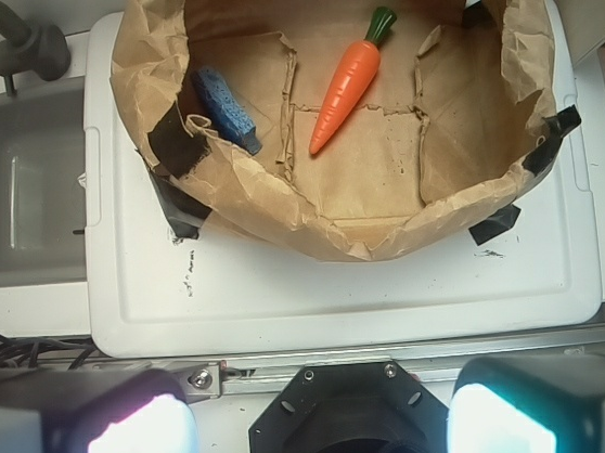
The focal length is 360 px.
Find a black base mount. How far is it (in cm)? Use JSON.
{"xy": [352, 435], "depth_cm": 18.9}
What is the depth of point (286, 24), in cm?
28.0
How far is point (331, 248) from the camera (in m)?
0.156
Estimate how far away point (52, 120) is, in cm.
33.3
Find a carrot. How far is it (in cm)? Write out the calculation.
Pixel: (346, 86)
Edge pixels: (334, 73), (366, 91)
Size in the image = √((366 − 334)² + (91 − 73)²) = 37 px
Real size ≈ 2.8 cm
Distance from the camera = focal length × real size / size in the image = 360 × 2.8 / 37 = 27.2 cm
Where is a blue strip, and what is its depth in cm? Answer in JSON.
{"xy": [226, 103], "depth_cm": 25.6}
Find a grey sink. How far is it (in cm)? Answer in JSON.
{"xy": [33, 195], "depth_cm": 35.8}
